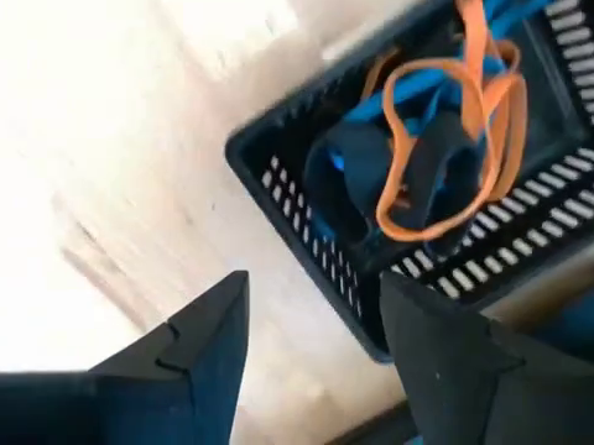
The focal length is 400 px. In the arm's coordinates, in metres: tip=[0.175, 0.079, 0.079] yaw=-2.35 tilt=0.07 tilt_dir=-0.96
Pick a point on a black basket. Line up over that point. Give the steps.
Black basket: pixel (309, 247)
Going straight down, the gripper lands at: (309, 235)
Offset right in the picture ≈ 0.001 m
Offset up in the picture ≈ -0.005 m
Picture right, in the arm's axes = (cos(yaw), sin(yaw)) = (cos(-2.35), sin(-2.35)) = (-0.703, -0.711)
Picture up, in the arm's axes = (-sin(yaw), cos(yaw)) = (0.711, -0.703)
Move = offset right × picture right + offset up × picture up = 0.001 × (-0.703, -0.711) + (-0.005) × (0.711, -0.703) = (-0.004, 0.003) m
Target = tip + move = (0.175, 0.079) + (-0.004, 0.003) = (0.171, 0.082) m
Distance to move = √((-0.004)² + 0.003²) = 0.005 m
Lined up to begin with (within 0.02 m)? 0.005 < 0.02, so yes
